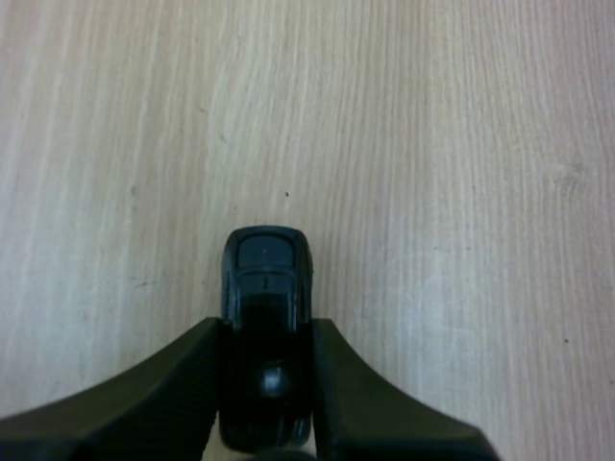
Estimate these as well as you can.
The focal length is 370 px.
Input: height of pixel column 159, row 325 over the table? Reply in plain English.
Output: Relative to the table, the height of pixel column 159, row 325 is 0.0 centimeters.
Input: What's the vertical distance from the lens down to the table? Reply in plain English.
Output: The lens's height over the table is 12.9 centimeters.
